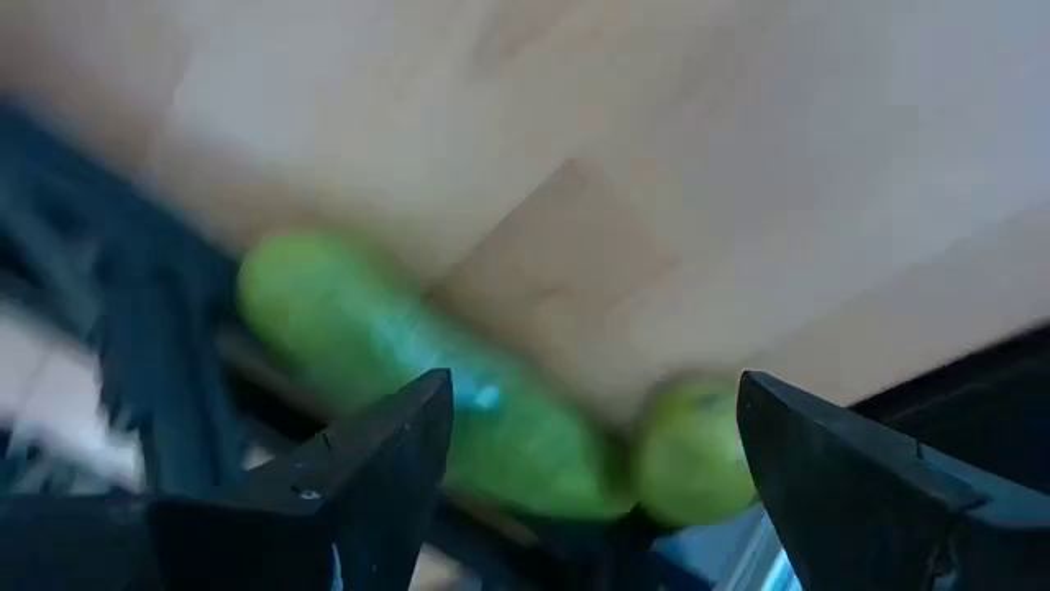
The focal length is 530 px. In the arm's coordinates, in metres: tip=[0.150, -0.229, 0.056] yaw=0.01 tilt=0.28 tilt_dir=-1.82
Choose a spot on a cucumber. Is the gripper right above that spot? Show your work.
Cucumber: pixel (340, 317)
Where the gripper would land: (579, 232)
Offset right in the picture ≈ -0.072 m
Offset up in the picture ≈ -0.019 m
Picture right, in the arm's axes = (cos(yaw), sin(yaw)) = (cos(0.01), sin(0.01)) = (1.000, 0.010)
Picture up, in the arm's axes = (-sin(yaw), cos(yaw)) = (-0.010, 1.000)
Move = offset right × picture right + offset up × picture up = -0.072 × (1.000, 0.010) + (-0.019) × (-0.010, 1.000) = (-0.072, -0.020) m
New position = tip + move = (0.150, -0.229) + (-0.072, -0.020) = (0.078, -0.249) m
Distance to move = √((-0.072)² + (-0.020)²) = 0.075 m
Lined up (within 0.02 m)? 0.075 ≥ 0.02, so no
